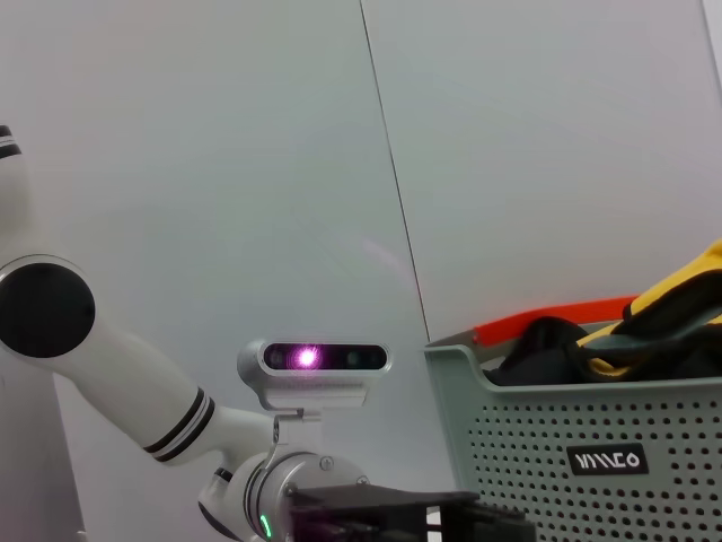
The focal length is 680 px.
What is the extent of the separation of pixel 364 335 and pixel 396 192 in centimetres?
16.2

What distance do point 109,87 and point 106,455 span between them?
38.2 cm

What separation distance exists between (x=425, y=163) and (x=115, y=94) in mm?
335

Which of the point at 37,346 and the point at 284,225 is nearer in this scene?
the point at 37,346

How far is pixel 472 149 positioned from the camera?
30.00 inches

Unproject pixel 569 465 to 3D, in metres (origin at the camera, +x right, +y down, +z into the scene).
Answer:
(0.147, 0.142, 0.506)

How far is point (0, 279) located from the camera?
418mm

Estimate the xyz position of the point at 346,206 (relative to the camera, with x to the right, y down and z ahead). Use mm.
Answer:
(-24, -74, 748)

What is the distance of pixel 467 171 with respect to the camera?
76.1cm

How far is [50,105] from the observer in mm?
709

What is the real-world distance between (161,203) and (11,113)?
0.17 metres

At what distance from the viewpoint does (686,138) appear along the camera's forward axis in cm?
78.0

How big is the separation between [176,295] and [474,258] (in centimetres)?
32.6

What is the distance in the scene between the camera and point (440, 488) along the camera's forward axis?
74.2 centimetres

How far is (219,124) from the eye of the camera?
73.1cm

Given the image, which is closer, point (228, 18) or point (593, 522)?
point (593, 522)

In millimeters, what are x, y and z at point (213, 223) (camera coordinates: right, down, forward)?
(-166, -54, 731)

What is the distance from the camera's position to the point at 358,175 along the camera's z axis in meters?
0.75

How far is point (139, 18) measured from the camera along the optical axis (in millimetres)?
720

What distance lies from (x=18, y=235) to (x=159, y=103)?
329 millimetres

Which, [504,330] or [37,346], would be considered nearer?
[37,346]
